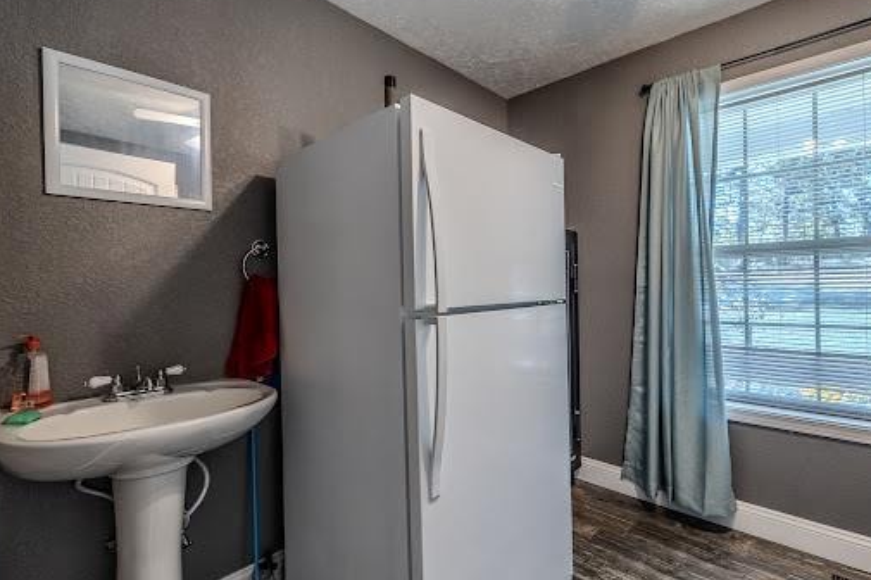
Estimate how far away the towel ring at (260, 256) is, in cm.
173.9
